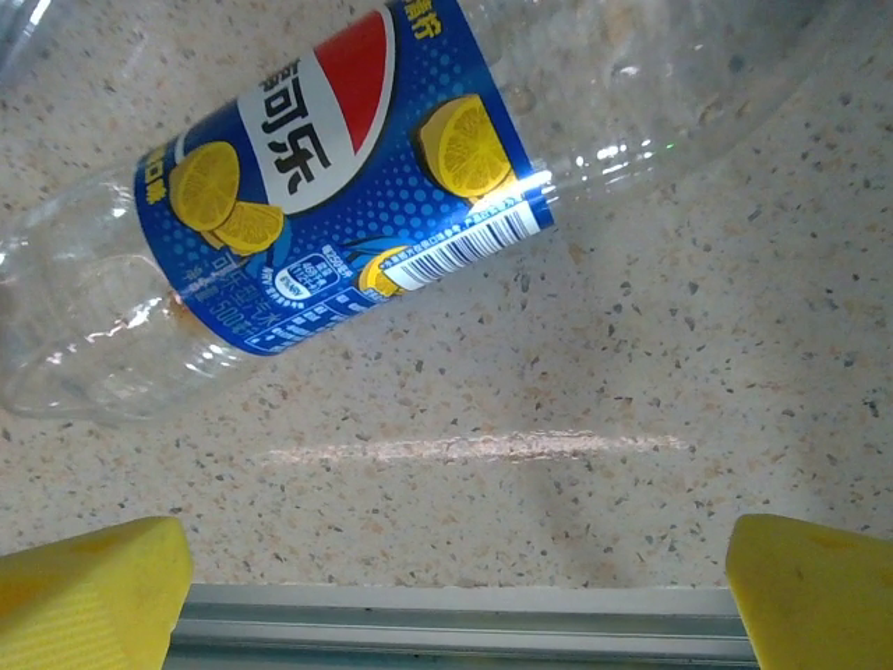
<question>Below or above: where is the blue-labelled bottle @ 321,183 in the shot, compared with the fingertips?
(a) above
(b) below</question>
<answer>(a)</answer>
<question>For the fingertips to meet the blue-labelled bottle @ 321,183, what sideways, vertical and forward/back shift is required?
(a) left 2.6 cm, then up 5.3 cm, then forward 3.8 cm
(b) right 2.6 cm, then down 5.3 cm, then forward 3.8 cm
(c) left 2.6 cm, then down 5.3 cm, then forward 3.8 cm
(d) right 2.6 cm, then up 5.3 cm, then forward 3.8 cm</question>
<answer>(a)</answer>
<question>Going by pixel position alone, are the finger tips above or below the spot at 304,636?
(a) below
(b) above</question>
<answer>(b)</answer>
